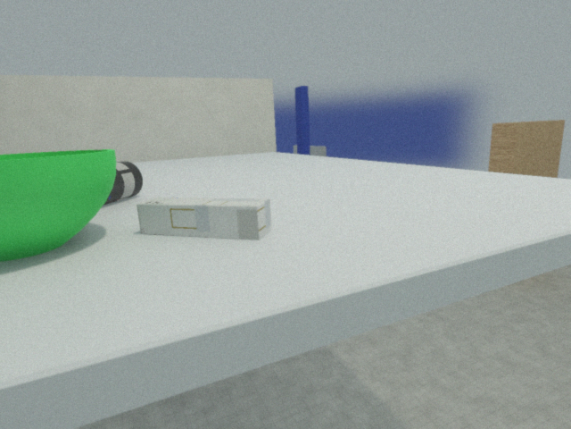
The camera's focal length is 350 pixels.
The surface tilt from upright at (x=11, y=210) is 25 degrees.
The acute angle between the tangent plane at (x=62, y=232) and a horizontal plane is 41 degrees.
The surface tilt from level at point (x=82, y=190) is 69 degrees.
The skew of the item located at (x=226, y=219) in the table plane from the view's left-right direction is 17 degrees.
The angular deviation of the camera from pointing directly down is 76 degrees.
